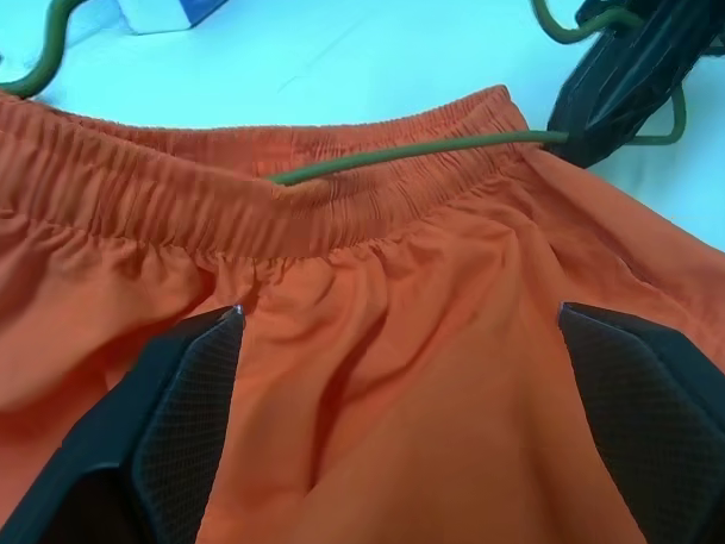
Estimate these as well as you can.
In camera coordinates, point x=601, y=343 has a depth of 3.4 in.
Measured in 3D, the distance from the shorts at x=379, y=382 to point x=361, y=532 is 1.7 in.
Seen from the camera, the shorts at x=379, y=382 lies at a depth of 5.7 in.
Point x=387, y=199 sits 7.1 in from the camera.
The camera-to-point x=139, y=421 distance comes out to 2.4 in.
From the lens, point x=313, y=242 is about 6.5 in away.
